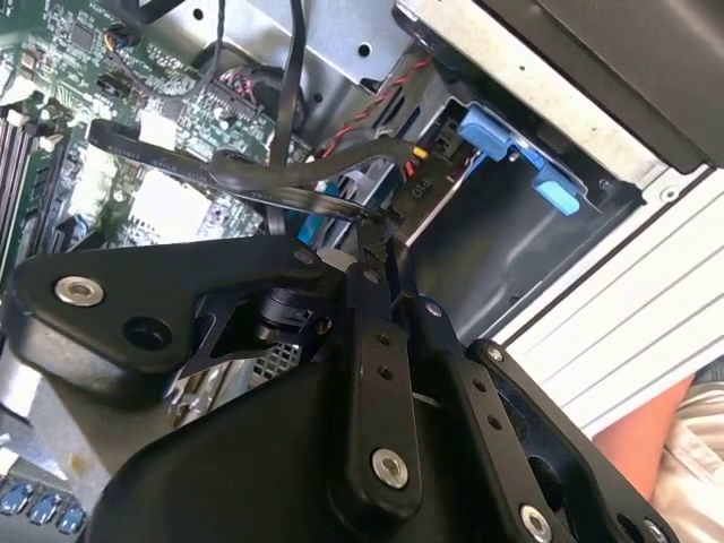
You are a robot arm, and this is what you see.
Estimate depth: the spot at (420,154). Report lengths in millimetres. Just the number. 144
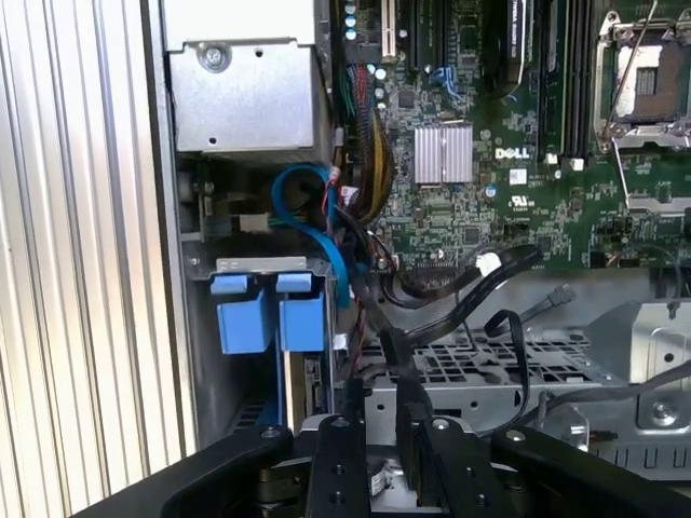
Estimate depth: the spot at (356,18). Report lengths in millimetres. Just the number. 312
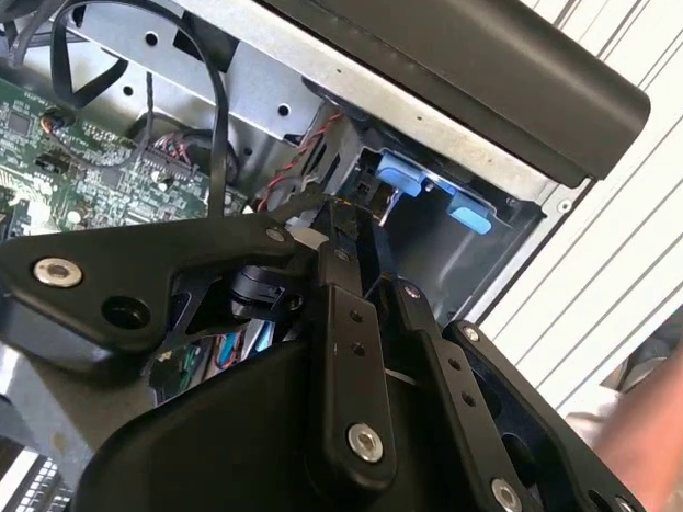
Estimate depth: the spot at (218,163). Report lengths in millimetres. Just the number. 197
